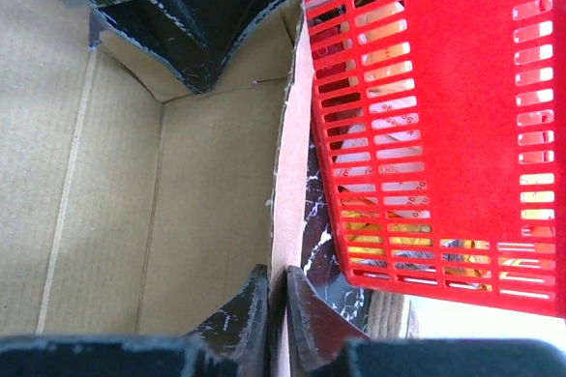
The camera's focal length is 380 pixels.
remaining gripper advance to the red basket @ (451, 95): 20.6 centimeters
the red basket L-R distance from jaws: right 14.4 centimeters
